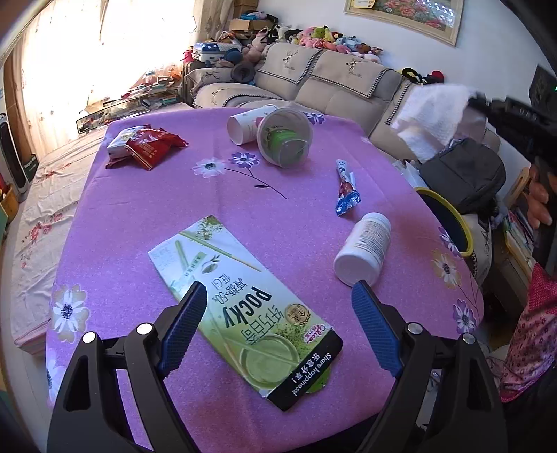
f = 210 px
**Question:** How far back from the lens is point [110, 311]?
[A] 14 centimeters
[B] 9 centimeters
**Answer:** [A]

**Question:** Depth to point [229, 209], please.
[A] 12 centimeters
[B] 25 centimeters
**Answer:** [B]

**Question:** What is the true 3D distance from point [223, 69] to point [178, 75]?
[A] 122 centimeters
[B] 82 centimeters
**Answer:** [B]

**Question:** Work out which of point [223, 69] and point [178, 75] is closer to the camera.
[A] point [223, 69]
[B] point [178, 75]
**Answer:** [A]

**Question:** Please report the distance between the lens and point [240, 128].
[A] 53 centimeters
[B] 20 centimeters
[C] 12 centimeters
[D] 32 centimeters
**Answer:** [D]

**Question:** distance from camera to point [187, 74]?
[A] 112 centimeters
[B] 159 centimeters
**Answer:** [B]

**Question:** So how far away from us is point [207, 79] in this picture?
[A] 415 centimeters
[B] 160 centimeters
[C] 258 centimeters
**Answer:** [B]

